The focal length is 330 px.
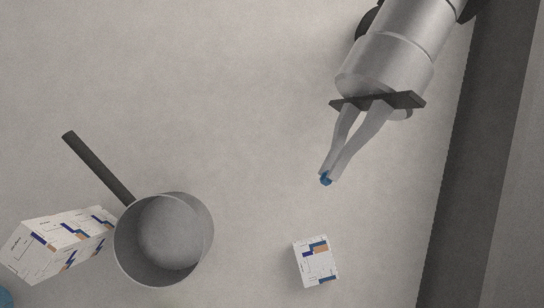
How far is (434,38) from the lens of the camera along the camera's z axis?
0.990ft

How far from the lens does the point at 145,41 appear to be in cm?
71.0

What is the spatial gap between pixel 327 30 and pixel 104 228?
1.960 ft

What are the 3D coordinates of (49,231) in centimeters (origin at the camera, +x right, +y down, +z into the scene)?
(-34.2, 12.0, 51.0)

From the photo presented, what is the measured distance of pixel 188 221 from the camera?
2.262 feet

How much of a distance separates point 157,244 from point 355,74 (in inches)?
22.23

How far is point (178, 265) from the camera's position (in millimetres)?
686

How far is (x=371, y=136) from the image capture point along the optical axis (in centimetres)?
30.1

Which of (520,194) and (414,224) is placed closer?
(414,224)

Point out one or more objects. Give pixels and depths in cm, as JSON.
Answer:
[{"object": "box", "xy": [315, 260], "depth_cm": 65.6}, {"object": "pot", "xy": [153, 228], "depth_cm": 69.0}]

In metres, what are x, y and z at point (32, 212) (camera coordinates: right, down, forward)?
(-0.508, 0.123, 0.701)

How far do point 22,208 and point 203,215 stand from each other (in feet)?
1.324

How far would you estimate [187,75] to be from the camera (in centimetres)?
70.5

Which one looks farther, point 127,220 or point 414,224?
point 414,224

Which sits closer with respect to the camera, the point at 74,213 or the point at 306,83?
the point at 74,213

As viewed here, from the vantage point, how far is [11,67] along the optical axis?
714mm

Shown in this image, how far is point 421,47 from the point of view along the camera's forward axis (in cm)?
29.8

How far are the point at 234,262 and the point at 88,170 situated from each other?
36.4 cm
